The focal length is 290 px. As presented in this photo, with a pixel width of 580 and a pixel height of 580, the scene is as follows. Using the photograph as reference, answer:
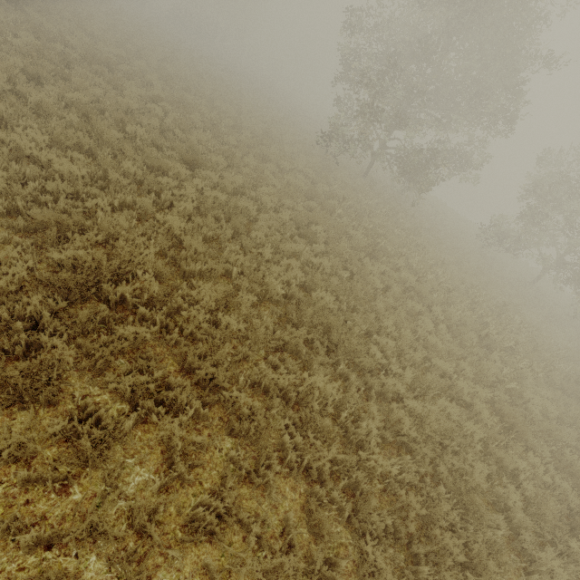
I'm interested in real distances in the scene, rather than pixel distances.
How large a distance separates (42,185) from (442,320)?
11372mm

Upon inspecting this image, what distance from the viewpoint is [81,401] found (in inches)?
143

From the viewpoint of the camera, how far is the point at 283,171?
14414 mm

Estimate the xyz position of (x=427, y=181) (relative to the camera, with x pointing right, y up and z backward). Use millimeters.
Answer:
(8359, 6594, -17656)

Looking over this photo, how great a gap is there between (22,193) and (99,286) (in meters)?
2.35

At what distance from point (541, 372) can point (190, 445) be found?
1139cm

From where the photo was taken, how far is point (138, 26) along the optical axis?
24625 millimetres

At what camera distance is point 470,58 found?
706 inches

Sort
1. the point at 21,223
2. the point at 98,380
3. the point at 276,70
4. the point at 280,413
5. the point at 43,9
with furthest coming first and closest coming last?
the point at 276,70
the point at 43,9
the point at 21,223
the point at 280,413
the point at 98,380

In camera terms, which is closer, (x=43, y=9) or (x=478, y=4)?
(x=478, y=4)

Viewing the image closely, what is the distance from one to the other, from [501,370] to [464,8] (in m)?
18.1

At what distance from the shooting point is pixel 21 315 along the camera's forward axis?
3842 mm

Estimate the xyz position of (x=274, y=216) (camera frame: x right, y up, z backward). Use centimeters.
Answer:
(-52, 240, -944)

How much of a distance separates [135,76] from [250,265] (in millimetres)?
13064

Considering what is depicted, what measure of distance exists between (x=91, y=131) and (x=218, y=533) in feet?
31.3

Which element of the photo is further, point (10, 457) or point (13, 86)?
point (13, 86)

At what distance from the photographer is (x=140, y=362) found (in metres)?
3.99

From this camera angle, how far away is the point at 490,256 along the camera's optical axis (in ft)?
75.9

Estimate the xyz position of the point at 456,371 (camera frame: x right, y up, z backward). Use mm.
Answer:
(4507, -2198, -7859)

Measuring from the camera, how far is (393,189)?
2289cm

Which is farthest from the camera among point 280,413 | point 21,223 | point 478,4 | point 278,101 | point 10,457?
point 278,101

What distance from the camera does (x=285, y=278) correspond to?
712cm

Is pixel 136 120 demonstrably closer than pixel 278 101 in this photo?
Yes
